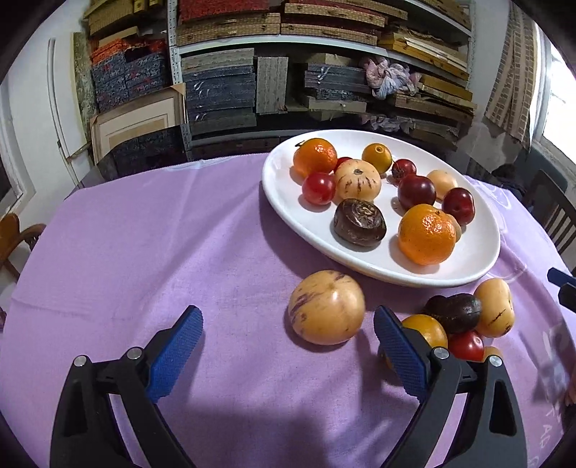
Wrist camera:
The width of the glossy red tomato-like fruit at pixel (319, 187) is 30mm.
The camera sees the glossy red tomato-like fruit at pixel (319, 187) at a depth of 185mm.
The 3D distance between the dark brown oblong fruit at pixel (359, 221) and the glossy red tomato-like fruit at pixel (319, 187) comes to 51mm.
